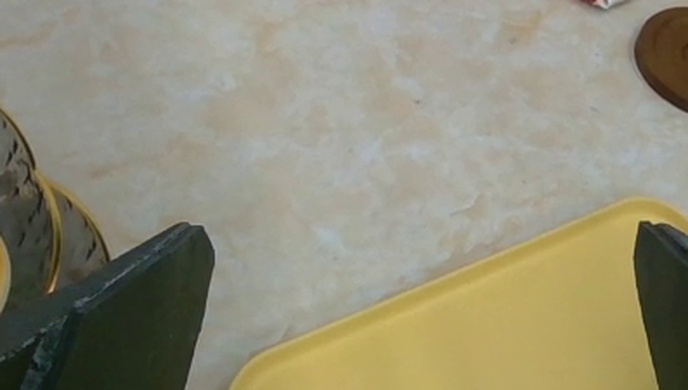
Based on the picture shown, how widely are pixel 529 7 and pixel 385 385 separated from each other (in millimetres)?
329

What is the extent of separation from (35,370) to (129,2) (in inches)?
20.44

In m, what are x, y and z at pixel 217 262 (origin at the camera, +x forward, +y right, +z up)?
(0.450, -0.072, -0.039)

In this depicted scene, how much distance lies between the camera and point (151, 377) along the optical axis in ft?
0.40

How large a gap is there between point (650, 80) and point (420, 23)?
180 mm

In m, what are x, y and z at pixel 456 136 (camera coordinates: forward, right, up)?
(0.507, 0.078, 0.041)

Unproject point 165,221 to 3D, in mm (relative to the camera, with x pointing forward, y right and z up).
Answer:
(465, -106, -15)

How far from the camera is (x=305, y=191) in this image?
0.48 metres

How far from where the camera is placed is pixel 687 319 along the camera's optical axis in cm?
11.8

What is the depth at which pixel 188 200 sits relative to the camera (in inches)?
18.60

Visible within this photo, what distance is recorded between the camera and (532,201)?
481 millimetres

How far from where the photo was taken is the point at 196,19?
0.56m

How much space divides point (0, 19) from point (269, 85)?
0.653 ft

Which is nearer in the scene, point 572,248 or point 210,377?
point 210,377

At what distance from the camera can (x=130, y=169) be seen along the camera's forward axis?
1.586 feet

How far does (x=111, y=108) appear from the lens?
50.8cm

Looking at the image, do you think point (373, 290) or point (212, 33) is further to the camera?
point (212, 33)

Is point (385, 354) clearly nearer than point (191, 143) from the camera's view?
Yes

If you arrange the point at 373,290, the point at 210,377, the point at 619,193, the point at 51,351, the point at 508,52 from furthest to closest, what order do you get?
the point at 508,52 → the point at 619,193 → the point at 373,290 → the point at 210,377 → the point at 51,351

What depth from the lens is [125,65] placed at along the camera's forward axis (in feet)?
1.74

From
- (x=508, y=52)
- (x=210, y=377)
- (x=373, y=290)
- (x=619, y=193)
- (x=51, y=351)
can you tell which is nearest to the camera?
(x=51, y=351)

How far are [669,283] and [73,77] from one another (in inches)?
18.59

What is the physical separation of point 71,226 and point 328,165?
0.16 meters
